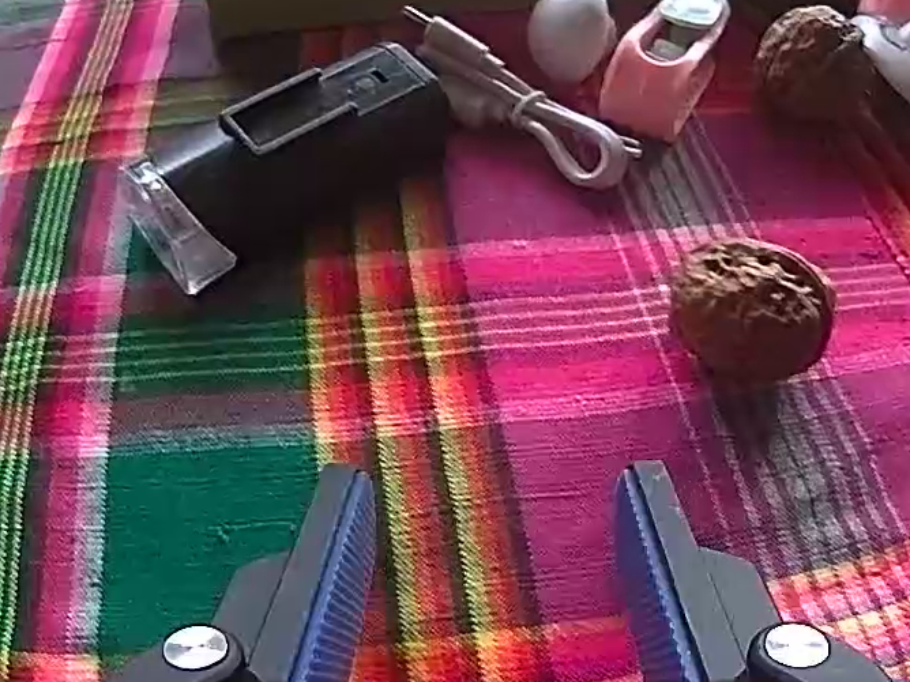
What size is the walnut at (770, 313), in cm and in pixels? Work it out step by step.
True size ≈ 2.8 cm
Edge pixels: (670, 313), (834, 313)
Size in the image = 834 - 670 = 164 px
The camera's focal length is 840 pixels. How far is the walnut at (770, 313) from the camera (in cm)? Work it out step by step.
Distance from the camera = focal length * true size / size in the image = 840 * 2.8 / 164 = 14.3 cm
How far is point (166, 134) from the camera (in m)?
0.184
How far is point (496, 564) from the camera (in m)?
0.123
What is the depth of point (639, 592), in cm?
9.7
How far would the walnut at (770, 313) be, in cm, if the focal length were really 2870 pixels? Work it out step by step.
Distance from the camera = focal length * true size / size in the image = 2870 * 2.8 / 164 = 49.0 cm
